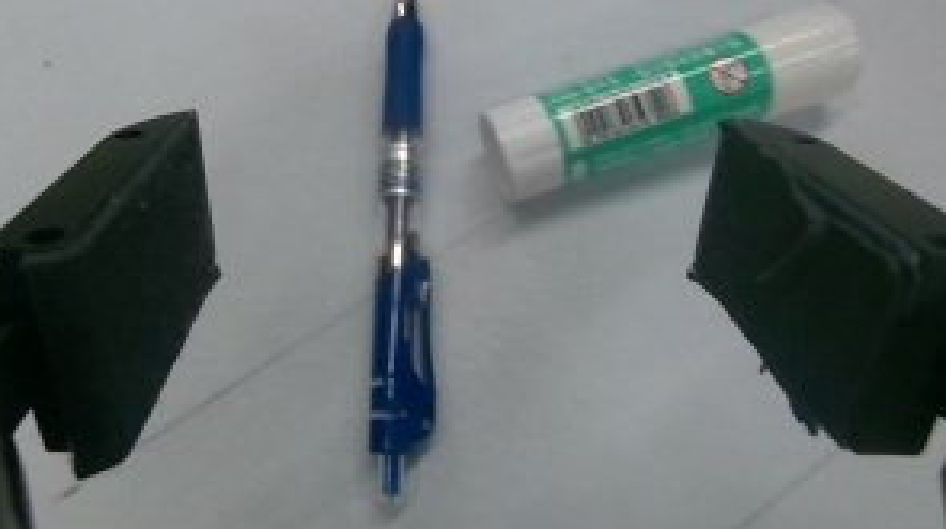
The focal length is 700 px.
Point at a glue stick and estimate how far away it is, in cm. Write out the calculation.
Position in the image: (771, 68)
Opposite edges: (659, 60), (687, 142)
Size in pixels = √((687 − 659)² + (142 − 60)²) = 87 px
True size ≈ 2.2 cm
Depth = focal length × true size / size in pixels = 700 × 2.2 / 87 = 17.7 cm
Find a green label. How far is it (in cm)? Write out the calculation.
Position in the image: (639, 110)
Opposite edges: (560, 137), (768, 64)
Size in pixels = √((768 − 560)² + (137 − 64)²) = 220 px
True size ≈ 5.6 cm
Depth = focal length × true size / size in pixels = 700 × 5.6 / 220 = 17.8 cm
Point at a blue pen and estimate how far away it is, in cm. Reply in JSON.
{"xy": [402, 363], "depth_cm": 16.9}
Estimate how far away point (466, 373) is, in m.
0.174
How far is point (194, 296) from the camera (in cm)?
10.0
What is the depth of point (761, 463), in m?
0.160
